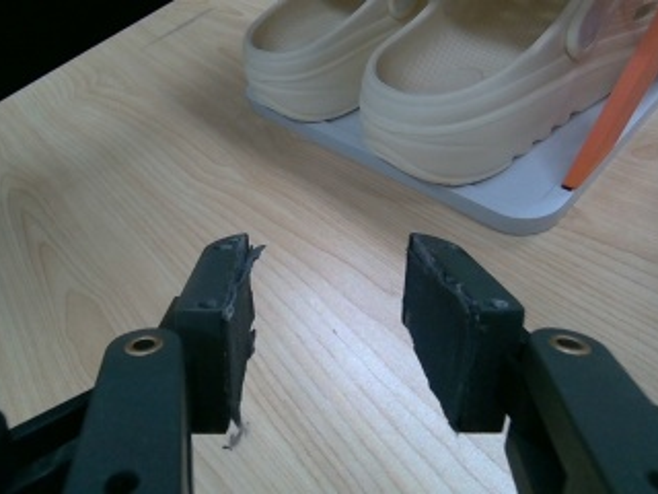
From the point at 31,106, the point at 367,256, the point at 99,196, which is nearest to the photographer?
the point at 367,256

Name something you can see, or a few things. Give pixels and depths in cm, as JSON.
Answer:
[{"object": "orange post", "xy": [644, 83], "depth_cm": 21.3}]

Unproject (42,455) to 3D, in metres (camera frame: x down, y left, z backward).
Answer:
(0.029, 0.040, -0.059)

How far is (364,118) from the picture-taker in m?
0.240

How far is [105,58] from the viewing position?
45.6cm

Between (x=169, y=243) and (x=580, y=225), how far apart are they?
0.226 meters

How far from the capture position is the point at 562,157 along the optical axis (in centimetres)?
24.3

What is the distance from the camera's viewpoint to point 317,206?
0.878 feet

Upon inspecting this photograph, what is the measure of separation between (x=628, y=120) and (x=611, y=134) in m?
0.017

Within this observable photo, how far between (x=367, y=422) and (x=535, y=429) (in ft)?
0.416

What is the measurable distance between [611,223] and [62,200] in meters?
0.349

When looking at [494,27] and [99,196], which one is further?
[99,196]

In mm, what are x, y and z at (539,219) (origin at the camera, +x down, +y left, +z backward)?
(-13, -100, -221)

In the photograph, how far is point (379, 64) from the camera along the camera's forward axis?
0.777 feet

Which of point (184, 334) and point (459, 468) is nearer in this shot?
point (184, 334)

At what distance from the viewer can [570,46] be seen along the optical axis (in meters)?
0.216

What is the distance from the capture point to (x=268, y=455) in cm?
18.5

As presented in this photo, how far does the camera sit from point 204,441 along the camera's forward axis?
0.631 feet
